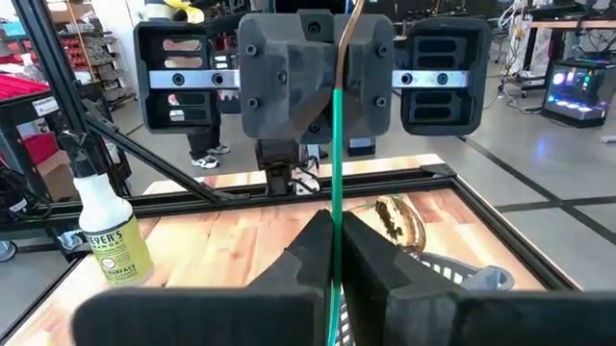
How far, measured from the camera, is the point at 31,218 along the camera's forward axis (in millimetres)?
675

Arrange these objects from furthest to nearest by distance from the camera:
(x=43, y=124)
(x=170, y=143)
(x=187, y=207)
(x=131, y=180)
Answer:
(x=170, y=143) > (x=131, y=180) > (x=43, y=124) > (x=187, y=207)

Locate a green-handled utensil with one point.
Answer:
(337,163)

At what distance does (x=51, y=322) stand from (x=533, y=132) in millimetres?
3402

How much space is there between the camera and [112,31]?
4680mm

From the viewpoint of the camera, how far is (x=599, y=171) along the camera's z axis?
2.062 metres

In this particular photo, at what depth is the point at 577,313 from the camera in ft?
0.112

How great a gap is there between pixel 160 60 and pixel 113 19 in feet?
18.668

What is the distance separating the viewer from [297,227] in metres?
0.581

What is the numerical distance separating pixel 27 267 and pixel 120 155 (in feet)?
2.873

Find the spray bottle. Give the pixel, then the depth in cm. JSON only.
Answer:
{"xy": [109, 226], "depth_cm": 43.4}

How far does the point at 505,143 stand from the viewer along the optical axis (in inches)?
103.31

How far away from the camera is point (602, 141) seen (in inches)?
97.00

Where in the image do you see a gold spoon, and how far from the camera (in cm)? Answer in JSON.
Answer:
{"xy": [399, 221], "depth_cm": 31.1}

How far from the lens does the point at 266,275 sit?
0.063 m

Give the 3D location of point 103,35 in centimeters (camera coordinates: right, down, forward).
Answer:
(-303.3, -202.2, 462.2)

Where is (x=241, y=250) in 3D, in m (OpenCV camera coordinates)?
(-0.112, 0.138, 0.536)

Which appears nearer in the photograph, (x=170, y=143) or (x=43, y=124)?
(x=43, y=124)

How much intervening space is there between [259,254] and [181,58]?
1.350 feet

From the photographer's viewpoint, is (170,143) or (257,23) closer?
(257,23)
